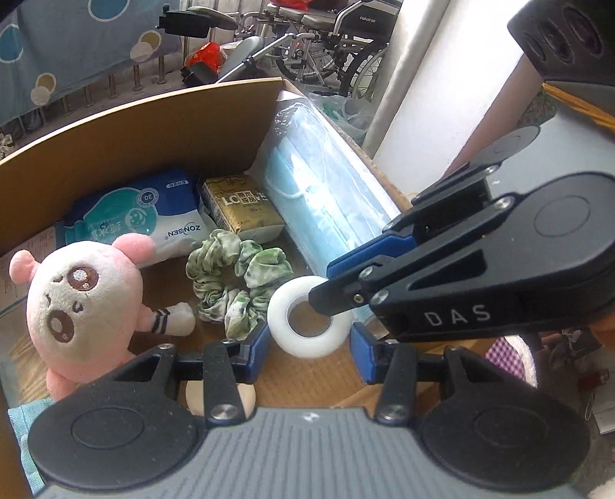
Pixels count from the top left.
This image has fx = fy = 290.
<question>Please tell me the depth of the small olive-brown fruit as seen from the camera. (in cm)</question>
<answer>Not in view</answer>
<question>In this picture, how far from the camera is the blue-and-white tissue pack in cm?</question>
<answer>21.2</answer>
